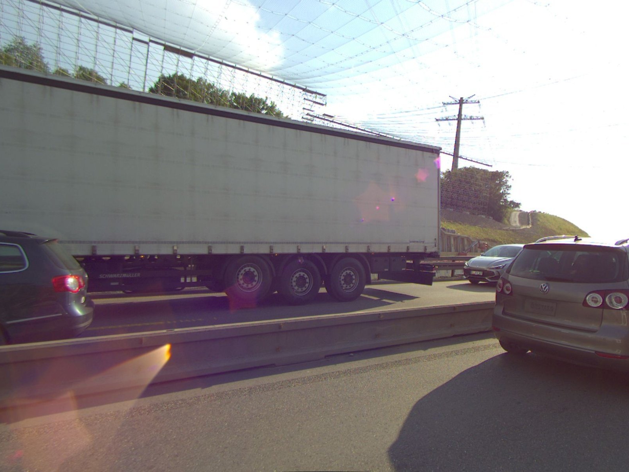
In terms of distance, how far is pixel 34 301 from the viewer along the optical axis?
4.20 metres

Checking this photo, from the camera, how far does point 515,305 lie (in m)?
3.74

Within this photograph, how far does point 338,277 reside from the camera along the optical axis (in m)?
9.47

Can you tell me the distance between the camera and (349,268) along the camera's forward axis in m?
9.68

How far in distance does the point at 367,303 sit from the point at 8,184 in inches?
273

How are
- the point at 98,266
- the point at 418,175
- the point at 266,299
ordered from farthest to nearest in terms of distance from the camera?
the point at 418,175 > the point at 266,299 > the point at 98,266

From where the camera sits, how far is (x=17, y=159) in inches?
249

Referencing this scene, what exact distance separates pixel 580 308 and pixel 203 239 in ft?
20.8

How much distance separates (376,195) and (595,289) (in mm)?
6681

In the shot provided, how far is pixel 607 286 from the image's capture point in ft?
11.6

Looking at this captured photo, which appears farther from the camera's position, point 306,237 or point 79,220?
point 306,237

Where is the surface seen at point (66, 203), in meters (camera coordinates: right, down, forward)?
(-4.15, -0.53, 6.65)

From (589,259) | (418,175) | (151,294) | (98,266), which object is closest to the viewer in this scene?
(589,259)

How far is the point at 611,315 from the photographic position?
11.1 feet

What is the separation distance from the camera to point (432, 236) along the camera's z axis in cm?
1085

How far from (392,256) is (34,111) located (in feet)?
25.7

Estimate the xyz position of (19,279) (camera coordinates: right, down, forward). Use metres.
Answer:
(-3.11, 0.45, 4.20)

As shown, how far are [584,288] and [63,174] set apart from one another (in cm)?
753

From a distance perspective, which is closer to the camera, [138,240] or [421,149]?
[138,240]

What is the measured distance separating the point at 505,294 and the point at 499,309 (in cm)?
16

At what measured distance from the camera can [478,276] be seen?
13.8ft

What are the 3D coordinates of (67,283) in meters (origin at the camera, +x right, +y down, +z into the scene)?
(-2.76, 0.51, 4.43)
